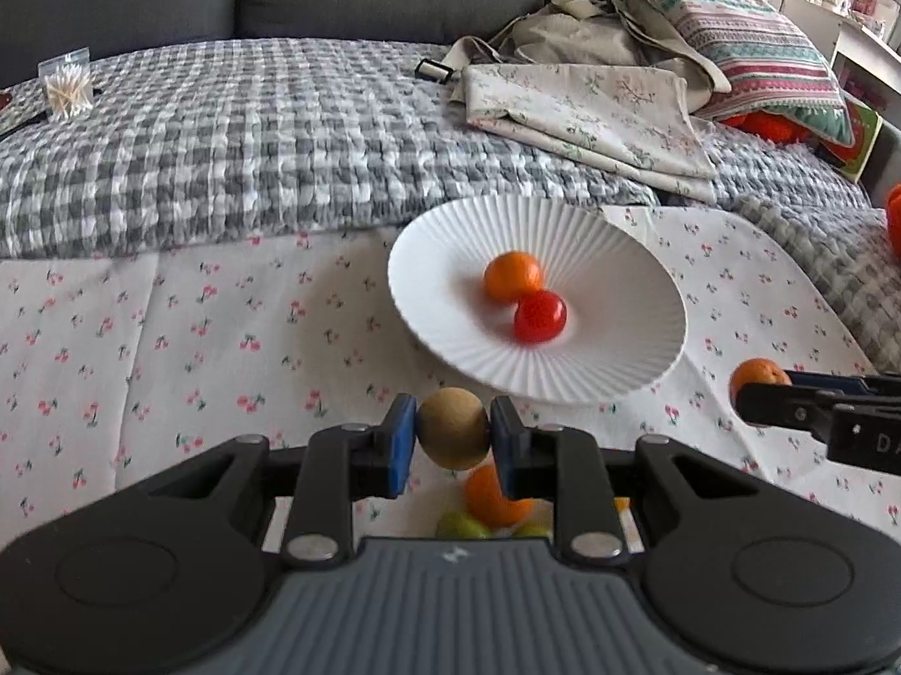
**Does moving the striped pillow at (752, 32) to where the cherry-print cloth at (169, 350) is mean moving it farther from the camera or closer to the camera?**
Closer

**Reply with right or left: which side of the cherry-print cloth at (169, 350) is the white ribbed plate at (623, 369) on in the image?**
Right

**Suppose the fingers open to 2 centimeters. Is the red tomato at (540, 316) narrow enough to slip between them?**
No

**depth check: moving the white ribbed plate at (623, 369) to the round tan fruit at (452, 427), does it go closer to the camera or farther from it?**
Closer

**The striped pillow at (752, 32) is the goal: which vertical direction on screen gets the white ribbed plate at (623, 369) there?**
Up

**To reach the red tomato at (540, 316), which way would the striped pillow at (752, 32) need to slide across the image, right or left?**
Left

